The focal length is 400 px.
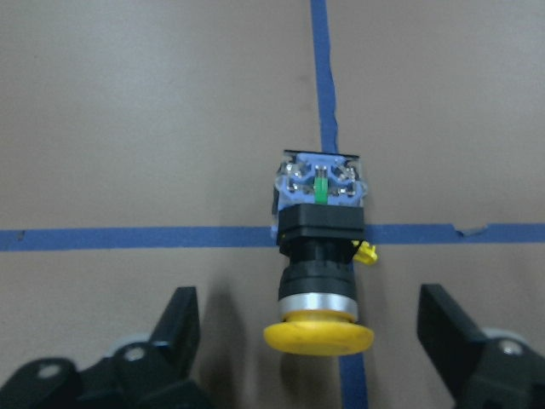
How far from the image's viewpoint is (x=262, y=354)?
0.523 feet

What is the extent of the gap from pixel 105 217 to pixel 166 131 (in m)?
0.052

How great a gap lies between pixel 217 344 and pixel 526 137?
189mm

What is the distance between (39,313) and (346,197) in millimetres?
132

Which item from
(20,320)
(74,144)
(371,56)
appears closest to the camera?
(20,320)

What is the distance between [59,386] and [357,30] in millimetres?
229

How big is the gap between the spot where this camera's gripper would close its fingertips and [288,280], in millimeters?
16

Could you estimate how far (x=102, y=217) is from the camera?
180 mm

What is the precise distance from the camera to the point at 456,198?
0.637 ft

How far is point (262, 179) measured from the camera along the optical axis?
0.632 ft

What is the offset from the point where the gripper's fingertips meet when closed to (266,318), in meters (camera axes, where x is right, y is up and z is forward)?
(-0.017, -0.009, 0.007)

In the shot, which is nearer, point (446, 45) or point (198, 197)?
point (198, 197)

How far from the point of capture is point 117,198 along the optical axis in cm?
18.4

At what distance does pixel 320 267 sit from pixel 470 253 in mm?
81

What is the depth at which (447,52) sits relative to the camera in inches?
9.26

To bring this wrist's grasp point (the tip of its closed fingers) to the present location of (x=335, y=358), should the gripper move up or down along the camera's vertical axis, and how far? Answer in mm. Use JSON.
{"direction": "down", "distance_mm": 24}

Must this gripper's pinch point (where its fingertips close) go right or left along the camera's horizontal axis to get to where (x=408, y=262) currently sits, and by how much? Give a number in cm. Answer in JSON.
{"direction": "right", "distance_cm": 4.6}

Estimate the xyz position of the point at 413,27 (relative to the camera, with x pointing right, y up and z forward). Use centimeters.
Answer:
(8.2, 10.7, 24.3)

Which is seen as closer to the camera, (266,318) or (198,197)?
(266,318)

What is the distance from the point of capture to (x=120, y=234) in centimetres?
17.7

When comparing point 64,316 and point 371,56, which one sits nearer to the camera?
point 64,316

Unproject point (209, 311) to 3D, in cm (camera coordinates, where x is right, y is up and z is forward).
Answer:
(-2.9, -4.5, 16.5)

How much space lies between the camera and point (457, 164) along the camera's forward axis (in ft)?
0.664

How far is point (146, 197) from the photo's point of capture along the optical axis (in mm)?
185

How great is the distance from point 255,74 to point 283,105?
1.02 inches

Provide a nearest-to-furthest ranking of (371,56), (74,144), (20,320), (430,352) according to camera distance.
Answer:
1. (430,352)
2. (20,320)
3. (74,144)
4. (371,56)

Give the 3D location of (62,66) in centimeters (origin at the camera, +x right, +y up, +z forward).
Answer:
(-11.7, 7.4, 21.5)
